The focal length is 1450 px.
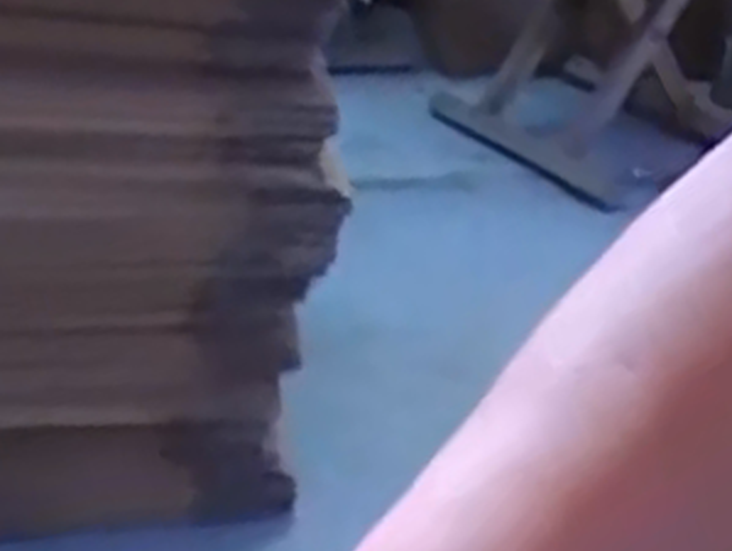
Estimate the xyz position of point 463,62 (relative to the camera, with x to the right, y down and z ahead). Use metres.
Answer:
(0.134, -0.291, 1.963)

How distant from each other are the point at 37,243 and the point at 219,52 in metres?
0.167

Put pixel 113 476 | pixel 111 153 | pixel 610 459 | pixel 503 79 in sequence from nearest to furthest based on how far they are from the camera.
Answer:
pixel 610 459, pixel 111 153, pixel 113 476, pixel 503 79

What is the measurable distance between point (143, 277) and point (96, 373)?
7.7cm

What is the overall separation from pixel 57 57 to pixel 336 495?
386mm

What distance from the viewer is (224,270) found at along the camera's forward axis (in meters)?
0.954

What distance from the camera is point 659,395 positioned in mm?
327

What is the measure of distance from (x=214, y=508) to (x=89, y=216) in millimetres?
247

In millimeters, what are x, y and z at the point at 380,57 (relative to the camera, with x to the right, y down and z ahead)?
(19, -287, 1899)

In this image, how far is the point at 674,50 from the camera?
1.701 meters

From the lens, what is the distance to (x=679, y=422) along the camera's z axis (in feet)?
1.070

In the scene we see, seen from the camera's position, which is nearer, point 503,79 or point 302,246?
point 302,246

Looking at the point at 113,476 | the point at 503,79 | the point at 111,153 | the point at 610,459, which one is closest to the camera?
the point at 610,459

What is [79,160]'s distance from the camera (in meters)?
0.916

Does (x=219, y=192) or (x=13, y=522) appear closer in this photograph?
(x=219, y=192)

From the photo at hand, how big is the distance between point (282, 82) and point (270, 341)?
176mm

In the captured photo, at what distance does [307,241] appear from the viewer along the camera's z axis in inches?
37.64

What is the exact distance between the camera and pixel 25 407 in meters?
0.984

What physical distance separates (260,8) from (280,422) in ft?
0.953

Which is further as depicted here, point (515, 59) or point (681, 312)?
point (515, 59)

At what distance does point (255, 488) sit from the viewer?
1058 millimetres

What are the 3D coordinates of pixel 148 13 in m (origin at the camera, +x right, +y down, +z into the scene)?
(-0.140, -0.168, 0.934)

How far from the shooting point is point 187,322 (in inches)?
38.26
